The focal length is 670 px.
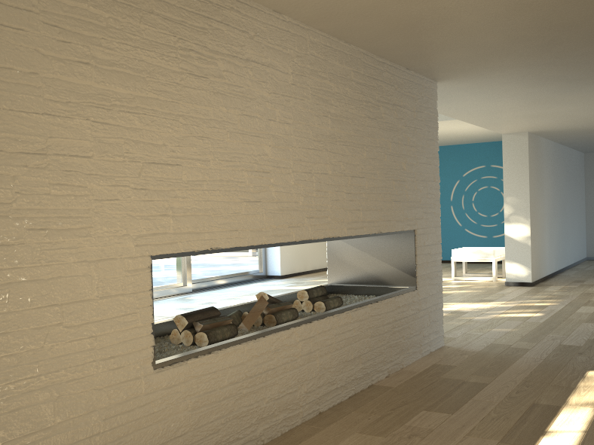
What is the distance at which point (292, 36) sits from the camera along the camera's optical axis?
3216mm

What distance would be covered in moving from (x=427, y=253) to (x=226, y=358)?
2353 mm

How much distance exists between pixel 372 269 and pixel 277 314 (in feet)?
4.47

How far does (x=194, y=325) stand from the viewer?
3083 mm

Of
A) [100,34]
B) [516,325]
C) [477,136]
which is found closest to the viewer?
[100,34]

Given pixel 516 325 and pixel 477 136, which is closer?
pixel 516 325

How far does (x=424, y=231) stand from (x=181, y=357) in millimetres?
2609

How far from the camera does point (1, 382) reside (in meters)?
1.83

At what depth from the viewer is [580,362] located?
172 inches

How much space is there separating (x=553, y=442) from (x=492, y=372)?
1.26 m

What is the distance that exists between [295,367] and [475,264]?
374 inches

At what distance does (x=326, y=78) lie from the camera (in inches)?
137

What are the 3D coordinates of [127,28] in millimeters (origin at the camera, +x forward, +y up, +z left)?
(2277, 665, 583)

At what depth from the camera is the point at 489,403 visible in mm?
3486

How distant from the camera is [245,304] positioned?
12.9ft

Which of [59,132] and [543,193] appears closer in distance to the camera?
[59,132]

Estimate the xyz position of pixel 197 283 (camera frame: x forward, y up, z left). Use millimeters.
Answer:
(9118, -838, 1370)

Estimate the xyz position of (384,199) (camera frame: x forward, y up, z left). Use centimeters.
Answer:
(411, 14, -53)

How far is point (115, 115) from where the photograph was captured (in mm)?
2221

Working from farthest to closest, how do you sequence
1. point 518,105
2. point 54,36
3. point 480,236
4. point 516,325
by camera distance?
point 480,236 → point 518,105 → point 516,325 → point 54,36

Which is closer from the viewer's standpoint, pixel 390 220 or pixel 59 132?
pixel 59 132

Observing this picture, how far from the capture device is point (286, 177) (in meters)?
3.15

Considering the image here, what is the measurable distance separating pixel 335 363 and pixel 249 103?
1.47 metres
